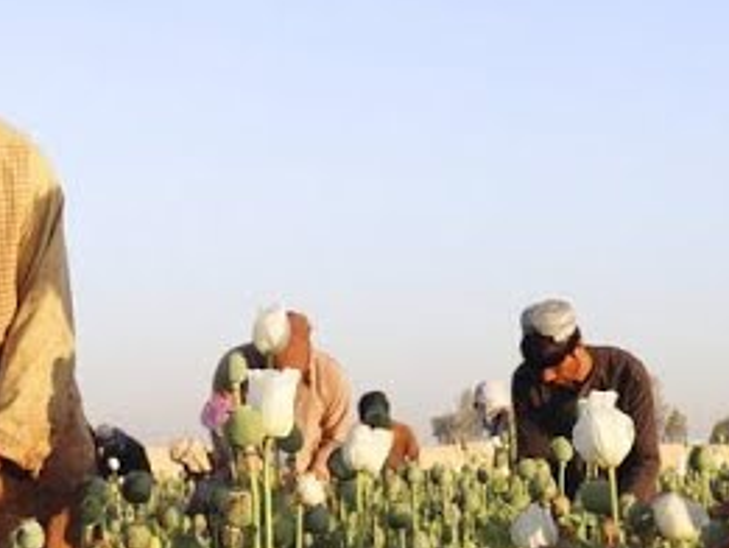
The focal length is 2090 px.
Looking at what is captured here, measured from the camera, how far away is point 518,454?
7147 mm

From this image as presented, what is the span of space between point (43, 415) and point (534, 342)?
2972mm

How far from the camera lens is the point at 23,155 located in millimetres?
4454

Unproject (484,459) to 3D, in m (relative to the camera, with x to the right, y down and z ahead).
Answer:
(0.62, 0.96, 10.76)

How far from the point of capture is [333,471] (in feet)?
14.4

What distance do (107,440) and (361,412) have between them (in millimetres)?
685

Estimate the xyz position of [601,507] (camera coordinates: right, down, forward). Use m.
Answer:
(0.41, 0.41, 3.62)

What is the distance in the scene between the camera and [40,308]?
4.40 meters

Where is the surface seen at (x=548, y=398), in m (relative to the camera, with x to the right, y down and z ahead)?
(0.63, 0.42, 7.07)

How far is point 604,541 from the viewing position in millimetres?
3907

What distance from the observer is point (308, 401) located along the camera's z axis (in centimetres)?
762

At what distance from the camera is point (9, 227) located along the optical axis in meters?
4.41

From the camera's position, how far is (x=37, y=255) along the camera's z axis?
174 inches

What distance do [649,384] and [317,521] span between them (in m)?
2.61

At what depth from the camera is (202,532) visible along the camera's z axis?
22.9 ft

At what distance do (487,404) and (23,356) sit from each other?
184 inches
